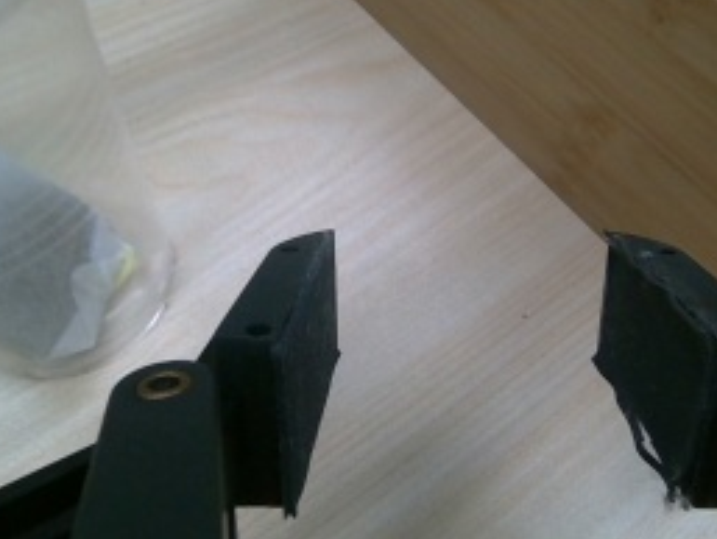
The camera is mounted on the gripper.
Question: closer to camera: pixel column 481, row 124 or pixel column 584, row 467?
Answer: Pixel column 584, row 467

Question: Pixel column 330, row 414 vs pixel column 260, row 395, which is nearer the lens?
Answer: Pixel column 260, row 395

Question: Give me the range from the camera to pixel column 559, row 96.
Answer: 0.14 m

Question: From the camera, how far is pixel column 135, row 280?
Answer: 0.14 m

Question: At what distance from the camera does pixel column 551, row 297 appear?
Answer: 0.15 m

